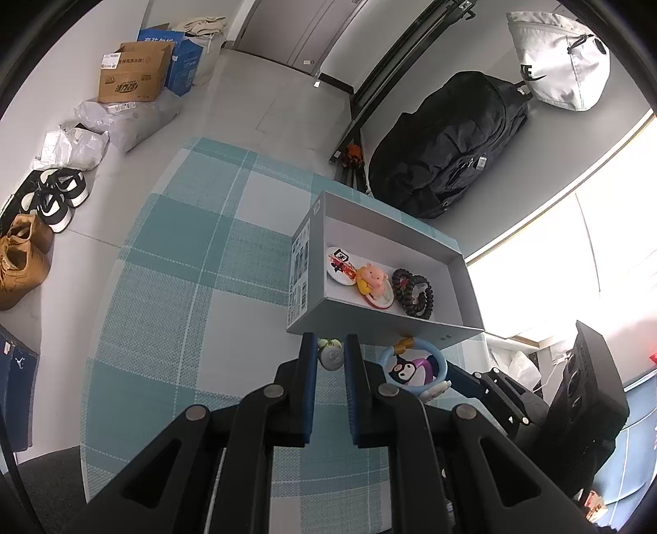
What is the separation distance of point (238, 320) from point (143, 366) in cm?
7.6

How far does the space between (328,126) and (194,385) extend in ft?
5.025

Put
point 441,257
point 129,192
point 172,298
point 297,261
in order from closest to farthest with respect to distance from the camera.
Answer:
point 172,298 < point 297,261 < point 441,257 < point 129,192

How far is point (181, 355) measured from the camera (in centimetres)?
13.8

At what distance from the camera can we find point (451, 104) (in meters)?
0.393

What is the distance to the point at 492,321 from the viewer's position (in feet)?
2.606

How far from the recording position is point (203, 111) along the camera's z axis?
0.859m

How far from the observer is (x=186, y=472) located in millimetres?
40

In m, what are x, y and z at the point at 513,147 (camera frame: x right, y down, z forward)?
(0.406, -0.291, 0.384)

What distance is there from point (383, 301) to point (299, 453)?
0.160 metres

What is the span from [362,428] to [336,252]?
18.7 centimetres

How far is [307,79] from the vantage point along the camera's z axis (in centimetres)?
165.4

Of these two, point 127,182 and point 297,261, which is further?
point 127,182

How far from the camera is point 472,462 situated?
0.142 ft

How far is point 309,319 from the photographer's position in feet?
0.536

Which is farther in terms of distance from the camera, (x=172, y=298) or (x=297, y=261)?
(x=297, y=261)

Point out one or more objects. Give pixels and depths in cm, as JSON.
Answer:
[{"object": "small green-eared charm", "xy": [331, 349], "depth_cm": 12.1}]

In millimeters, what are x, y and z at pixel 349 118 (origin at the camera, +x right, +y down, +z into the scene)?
(152, -1148, 1532)
